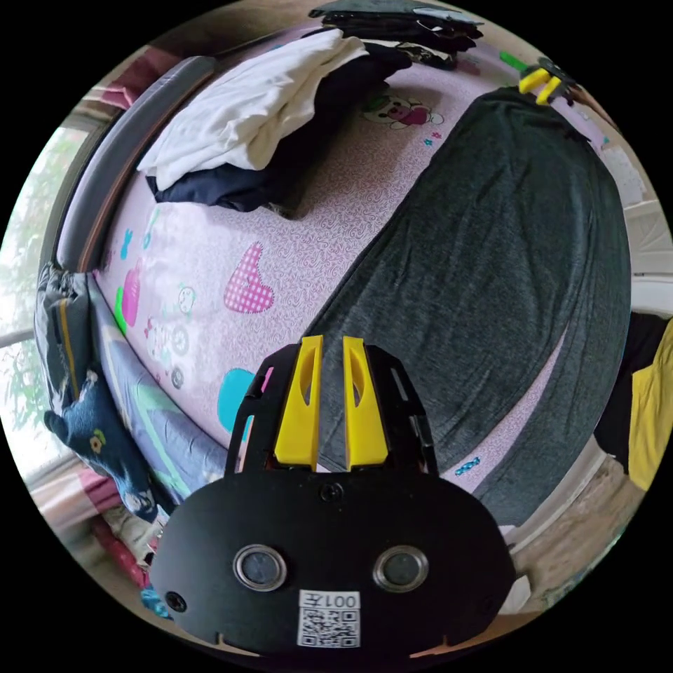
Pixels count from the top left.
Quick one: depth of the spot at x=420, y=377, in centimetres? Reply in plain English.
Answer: The camera sees the spot at x=420, y=377 at a depth of 21.5 cm.
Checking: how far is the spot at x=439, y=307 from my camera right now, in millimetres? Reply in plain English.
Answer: The spot at x=439, y=307 has a depth from the camera of 200 mm.
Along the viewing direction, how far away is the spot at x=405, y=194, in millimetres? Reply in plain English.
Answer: The estimated depth of the spot at x=405, y=194 from the camera is 186 mm.
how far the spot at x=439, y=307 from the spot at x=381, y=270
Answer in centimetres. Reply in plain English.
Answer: Measured in 3D, the distance from the spot at x=439, y=307 to the spot at x=381, y=270 is 7.6 cm.
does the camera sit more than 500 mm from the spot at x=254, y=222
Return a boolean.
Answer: False
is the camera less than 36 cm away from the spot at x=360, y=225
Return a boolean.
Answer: True
